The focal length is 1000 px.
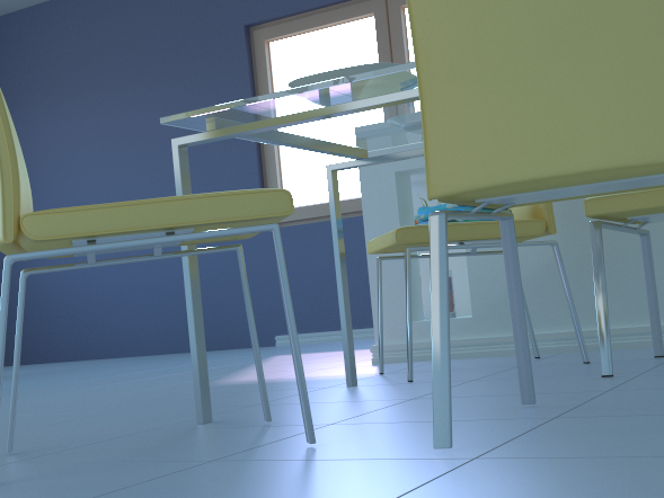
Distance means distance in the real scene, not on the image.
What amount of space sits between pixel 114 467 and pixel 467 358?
187cm

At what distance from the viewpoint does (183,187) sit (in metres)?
1.93

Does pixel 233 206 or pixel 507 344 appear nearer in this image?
pixel 233 206

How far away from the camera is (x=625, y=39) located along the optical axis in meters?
1.22

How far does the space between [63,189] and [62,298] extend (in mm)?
746

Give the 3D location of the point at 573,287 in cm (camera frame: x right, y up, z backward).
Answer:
(72, -12, -300)

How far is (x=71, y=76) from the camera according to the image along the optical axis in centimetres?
683

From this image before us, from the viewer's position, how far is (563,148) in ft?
4.10

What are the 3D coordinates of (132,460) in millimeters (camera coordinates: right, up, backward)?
(-298, -315, -1474)

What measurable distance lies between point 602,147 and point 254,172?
4.98m

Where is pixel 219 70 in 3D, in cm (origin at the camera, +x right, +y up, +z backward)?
(-70, 111, -625)

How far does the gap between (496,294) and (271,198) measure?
1.78 meters

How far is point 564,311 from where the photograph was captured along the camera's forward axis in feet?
9.87

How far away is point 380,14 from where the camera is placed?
5785 millimetres

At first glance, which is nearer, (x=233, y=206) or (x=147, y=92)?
(x=233, y=206)

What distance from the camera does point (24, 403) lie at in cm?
294

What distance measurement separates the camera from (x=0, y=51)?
7141mm

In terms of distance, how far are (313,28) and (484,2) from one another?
483 cm

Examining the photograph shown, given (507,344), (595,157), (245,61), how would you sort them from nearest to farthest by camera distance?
(595,157) → (507,344) → (245,61)

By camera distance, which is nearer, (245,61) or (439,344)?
(439,344)

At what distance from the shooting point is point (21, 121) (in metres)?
7.04

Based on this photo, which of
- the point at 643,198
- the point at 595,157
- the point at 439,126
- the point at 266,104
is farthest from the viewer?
the point at 643,198

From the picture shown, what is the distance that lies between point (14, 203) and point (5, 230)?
4cm
